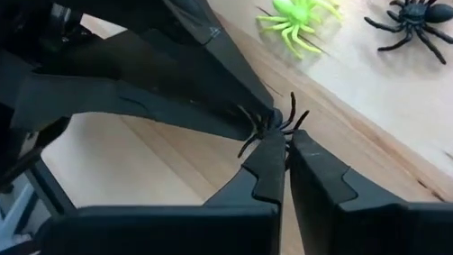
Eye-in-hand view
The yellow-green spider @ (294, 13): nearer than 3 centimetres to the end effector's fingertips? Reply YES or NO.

NO

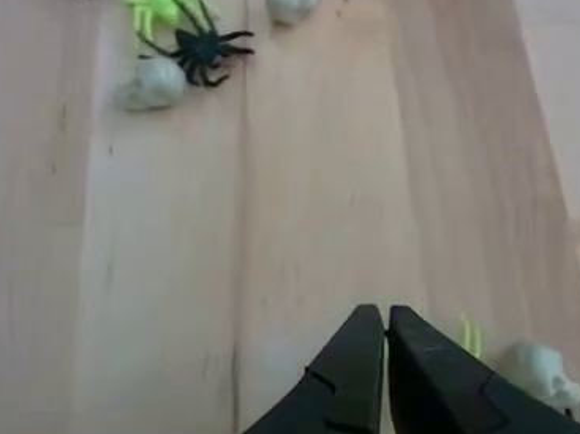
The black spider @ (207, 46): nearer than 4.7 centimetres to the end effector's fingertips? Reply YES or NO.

NO

